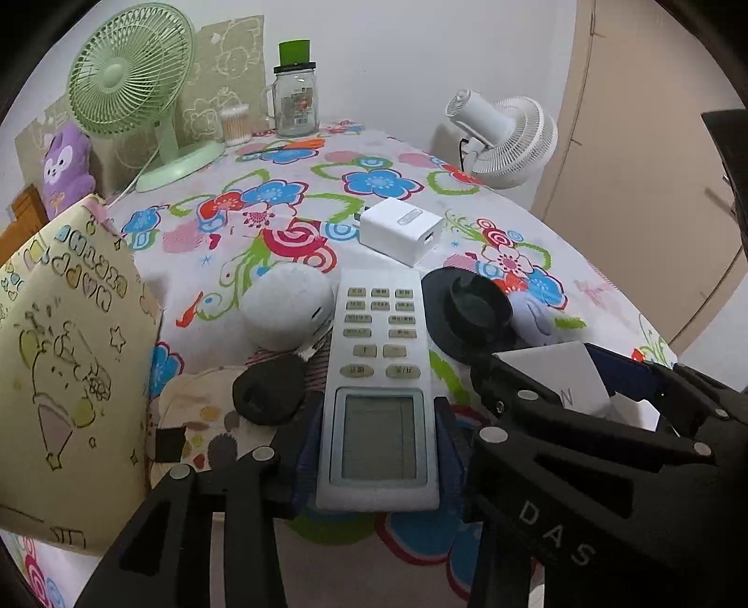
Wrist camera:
Query: to bring the white egg-shaped case at (288, 306) to the cotton-swab box at (234, 123), closer to camera or farther from camera? Return JSON.
Result: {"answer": "farther"}
Query: Going by the photo, to move the cotton-swab box at (234, 123) to where the white remote control is, would you go right or left? Return JSON.
Result: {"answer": "right"}
Query: With respect to the white remote control, where is the cotton-swab box at (234, 123) in depth from the camera: closer or farther? Return JSON.
Result: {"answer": "farther"}
Query: Is the width of the white egg-shaped case at (288, 306) larger than 4 inches? Return JSON.
Result: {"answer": false}
Query: Assuming the white remote control stays put, should the cotton-swab box at (234, 123) be carried down or up in the picture to reach it? Return JSON.
Result: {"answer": "down"}
Query: The white egg-shaped case at (288, 306) stays where it is. Does the cotton-swab box at (234, 123) need to move up or down in the image to get there? Return JSON.
Result: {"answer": "down"}
